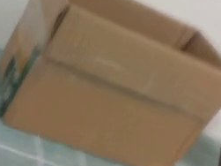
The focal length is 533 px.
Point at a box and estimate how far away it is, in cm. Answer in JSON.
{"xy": [110, 84], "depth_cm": 49.3}
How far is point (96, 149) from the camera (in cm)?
52.9
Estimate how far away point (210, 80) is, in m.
0.509
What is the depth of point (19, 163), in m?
0.463
